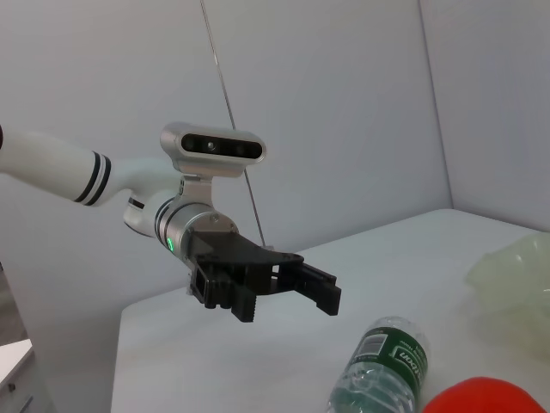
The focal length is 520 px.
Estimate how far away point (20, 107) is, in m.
0.78
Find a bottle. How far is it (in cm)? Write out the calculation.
Pixel: (381, 380)
Opposite edges: (349, 360), (422, 381)
Size in the image = √((422 − 349)² + (381 − 360)²) = 76 px
Actual size ≈ 5.7 cm
Distance from the camera = focal length × actual size / size in the image = 520 × 5.7 / 76 = 39.0 cm
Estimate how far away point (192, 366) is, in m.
0.58
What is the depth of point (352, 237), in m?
0.92
